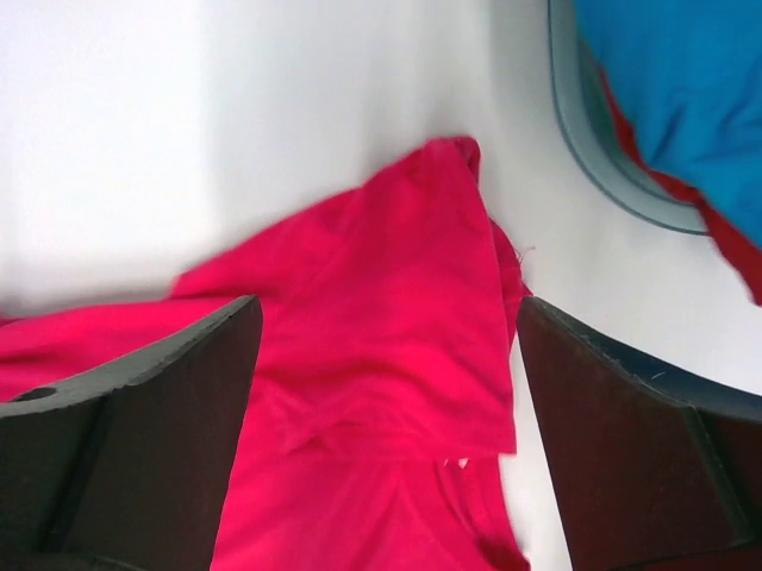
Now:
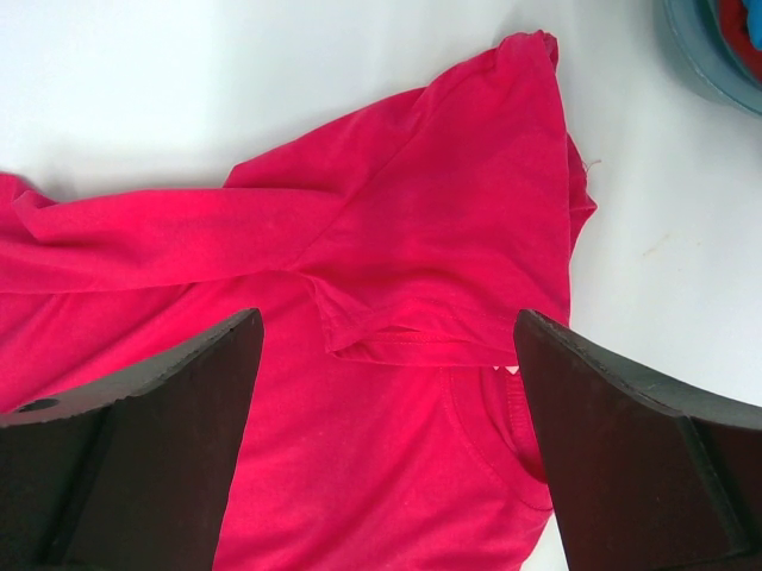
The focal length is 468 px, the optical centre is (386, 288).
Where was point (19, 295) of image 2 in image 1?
out of view
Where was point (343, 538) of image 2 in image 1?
out of view
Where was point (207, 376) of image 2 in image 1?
on the gripper
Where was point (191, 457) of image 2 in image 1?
on the gripper
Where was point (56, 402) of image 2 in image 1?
on the gripper
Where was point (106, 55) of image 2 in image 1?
[46, 174]
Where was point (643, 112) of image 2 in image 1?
[569, 200]
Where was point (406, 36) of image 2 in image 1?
[334, 140]
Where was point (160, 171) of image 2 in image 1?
[106, 283]
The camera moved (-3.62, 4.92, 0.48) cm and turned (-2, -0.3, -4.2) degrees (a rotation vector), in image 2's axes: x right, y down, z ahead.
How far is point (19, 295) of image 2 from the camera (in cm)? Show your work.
In image 1: out of view, so can't triangulate
Depth by eye ≈ 32.7 cm
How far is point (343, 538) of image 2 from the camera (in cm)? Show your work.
In image 1: out of view, so can't triangulate
Depth by eye ≈ 31.9 cm
